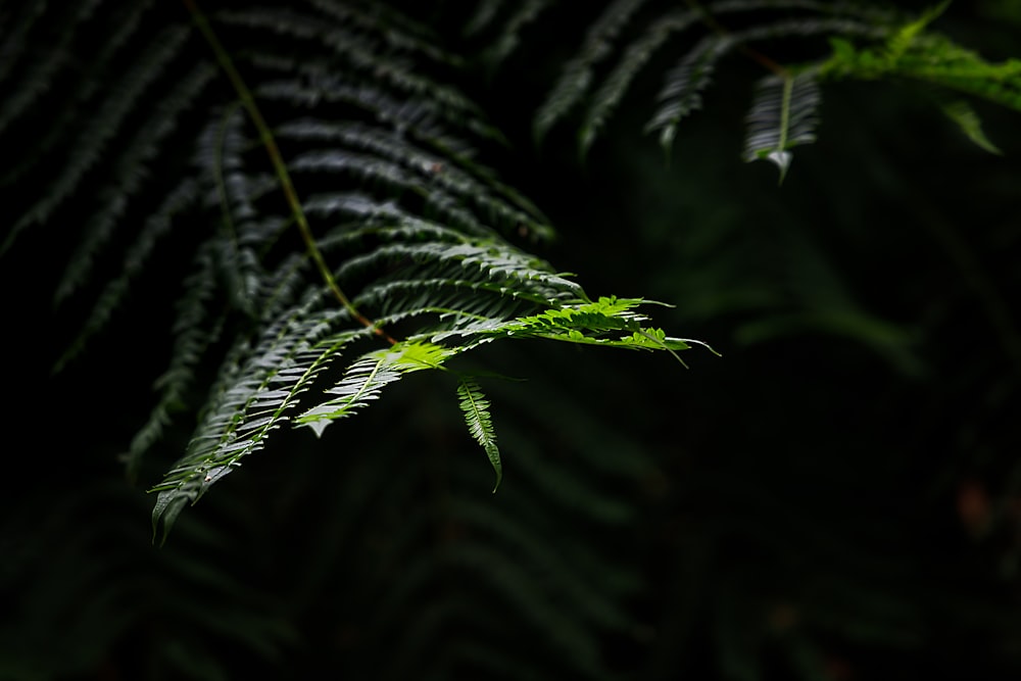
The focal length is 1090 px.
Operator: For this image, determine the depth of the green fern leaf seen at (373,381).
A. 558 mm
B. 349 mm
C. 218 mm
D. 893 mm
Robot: A
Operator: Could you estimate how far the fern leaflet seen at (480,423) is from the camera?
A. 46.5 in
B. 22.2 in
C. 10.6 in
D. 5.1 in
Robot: B
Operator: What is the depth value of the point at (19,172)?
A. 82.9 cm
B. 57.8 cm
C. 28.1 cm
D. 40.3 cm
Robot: A
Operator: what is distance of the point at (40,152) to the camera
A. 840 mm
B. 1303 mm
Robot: A
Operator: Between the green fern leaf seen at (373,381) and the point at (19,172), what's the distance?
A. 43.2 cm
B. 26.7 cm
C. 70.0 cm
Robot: A
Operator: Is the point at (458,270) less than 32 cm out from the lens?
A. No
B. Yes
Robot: A
